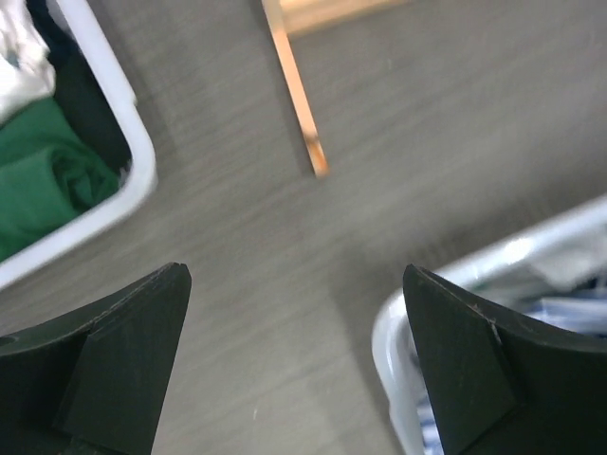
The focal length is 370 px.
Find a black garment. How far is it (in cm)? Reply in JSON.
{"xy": [79, 95], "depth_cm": 28.6}
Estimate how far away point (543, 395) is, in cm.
6.6
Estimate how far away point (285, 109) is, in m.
0.335
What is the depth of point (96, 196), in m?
0.276
